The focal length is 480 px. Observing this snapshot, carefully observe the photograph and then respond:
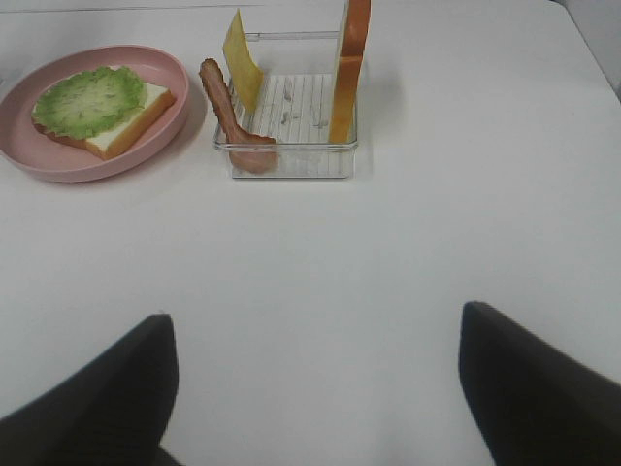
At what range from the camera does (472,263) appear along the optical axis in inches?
15.73

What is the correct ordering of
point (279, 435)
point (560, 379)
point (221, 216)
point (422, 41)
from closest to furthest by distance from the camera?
point (560, 379), point (279, 435), point (221, 216), point (422, 41)

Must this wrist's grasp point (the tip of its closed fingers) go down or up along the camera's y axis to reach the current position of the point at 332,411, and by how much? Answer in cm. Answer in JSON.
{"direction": "down", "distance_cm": 10.2}

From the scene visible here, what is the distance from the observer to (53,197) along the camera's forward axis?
1.553 feet

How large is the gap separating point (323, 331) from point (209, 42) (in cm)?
43.3

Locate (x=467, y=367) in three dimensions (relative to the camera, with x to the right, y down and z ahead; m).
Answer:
(0.037, 0.036, 0.115)

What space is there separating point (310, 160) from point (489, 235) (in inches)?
6.72

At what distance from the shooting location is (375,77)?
56.7 centimetres

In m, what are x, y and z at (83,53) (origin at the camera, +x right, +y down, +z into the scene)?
(-0.266, -0.189, 0.574)

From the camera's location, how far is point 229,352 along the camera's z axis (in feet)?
1.187

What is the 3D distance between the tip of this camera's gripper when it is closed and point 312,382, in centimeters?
24.0

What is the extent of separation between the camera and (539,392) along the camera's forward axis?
0.084 meters

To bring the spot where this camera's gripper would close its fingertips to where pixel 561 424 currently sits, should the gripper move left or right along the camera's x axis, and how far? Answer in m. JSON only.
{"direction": "right", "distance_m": 0.039}

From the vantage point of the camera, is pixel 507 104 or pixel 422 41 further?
pixel 422 41

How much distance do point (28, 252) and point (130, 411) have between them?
0.403m

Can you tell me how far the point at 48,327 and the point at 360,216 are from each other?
10.67 inches

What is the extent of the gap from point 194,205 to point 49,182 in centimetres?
15.4

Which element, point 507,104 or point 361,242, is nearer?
point 361,242

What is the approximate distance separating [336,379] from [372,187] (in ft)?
0.613

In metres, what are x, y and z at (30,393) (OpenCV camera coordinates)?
(-0.201, 0.128, 0.351)

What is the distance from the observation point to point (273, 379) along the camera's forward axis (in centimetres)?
34.8

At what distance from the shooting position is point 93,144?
0.484 metres

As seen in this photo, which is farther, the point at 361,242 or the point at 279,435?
the point at 361,242

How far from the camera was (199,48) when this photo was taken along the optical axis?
0.626 m

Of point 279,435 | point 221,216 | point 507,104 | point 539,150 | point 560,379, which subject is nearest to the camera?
point 560,379

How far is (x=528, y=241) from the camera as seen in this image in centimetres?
41.0

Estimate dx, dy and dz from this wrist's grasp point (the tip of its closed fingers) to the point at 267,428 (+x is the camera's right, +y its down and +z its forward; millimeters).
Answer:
(-30, 111, 206)
